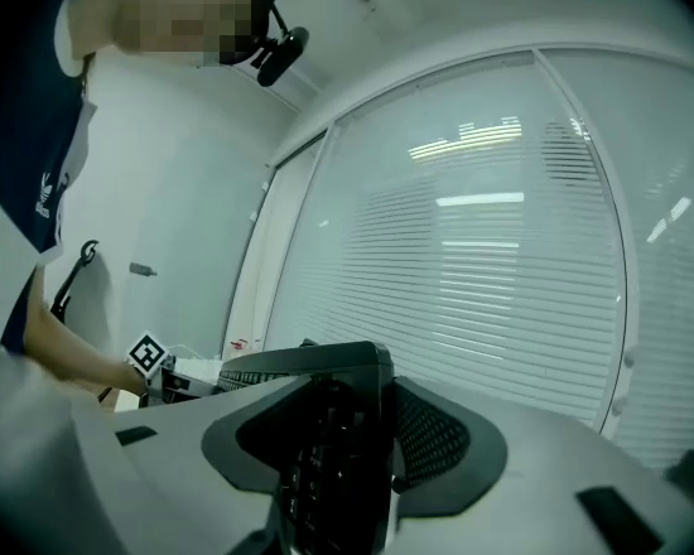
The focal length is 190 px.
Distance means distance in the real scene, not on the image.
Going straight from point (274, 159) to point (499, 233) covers 212.3 centimeters.
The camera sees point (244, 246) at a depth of 170.1 centimeters.
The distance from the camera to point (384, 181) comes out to 69.1 centimeters.
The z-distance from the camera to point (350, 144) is 95.1 centimeters.
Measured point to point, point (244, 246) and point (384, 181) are 151.3 centimeters apart.
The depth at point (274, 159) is 177.1 centimeters.
